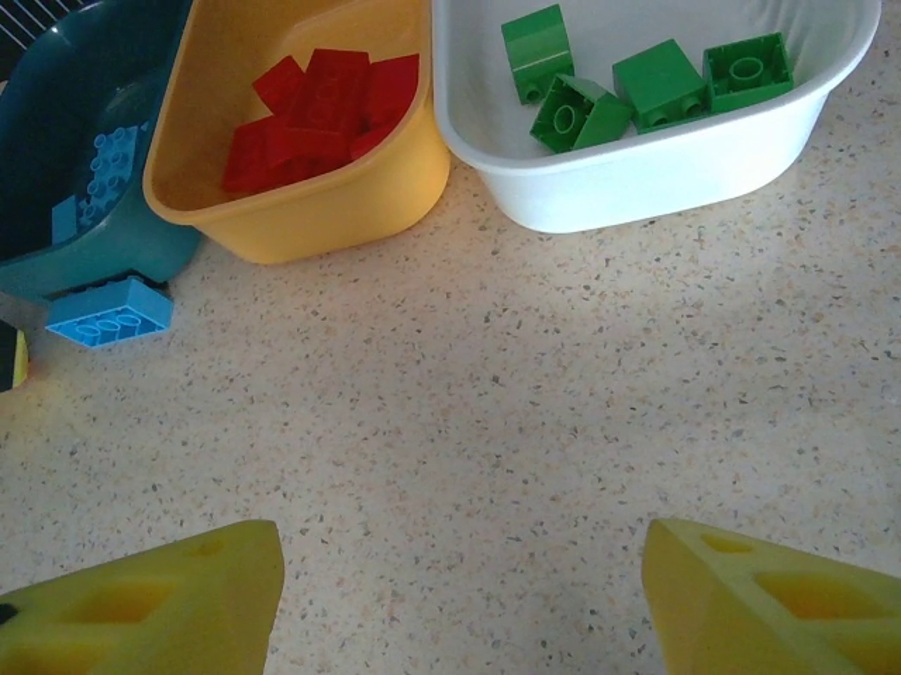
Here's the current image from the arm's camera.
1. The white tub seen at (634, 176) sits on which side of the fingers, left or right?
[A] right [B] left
A
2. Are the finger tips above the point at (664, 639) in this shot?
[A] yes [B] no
A
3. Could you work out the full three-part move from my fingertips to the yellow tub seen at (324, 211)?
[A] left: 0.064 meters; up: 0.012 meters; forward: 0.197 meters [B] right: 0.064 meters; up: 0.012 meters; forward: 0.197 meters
A
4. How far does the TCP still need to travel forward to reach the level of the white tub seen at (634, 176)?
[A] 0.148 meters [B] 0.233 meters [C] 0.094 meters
A
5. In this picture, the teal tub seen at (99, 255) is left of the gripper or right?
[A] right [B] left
B
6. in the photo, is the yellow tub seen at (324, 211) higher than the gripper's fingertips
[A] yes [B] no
A
